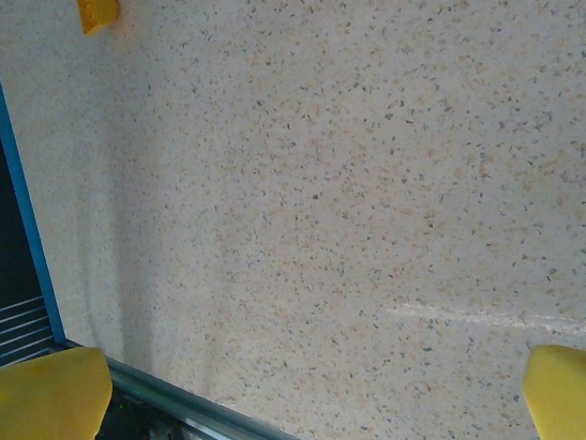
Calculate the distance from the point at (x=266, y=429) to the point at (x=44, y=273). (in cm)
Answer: 56.4 cm.
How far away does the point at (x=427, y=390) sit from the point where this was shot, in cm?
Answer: 23.9 cm.
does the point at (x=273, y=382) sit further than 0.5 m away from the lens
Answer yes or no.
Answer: No.
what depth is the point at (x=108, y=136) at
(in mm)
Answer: 432 mm.
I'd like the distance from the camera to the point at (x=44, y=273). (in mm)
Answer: 740 mm.
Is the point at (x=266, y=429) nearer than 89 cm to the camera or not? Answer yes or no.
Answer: Yes.
